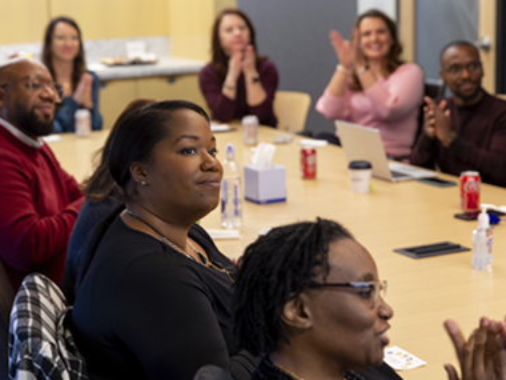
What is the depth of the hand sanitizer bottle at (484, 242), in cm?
195.6
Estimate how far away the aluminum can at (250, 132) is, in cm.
391.2
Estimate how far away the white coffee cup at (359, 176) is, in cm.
286.9
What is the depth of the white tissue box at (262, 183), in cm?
279.3
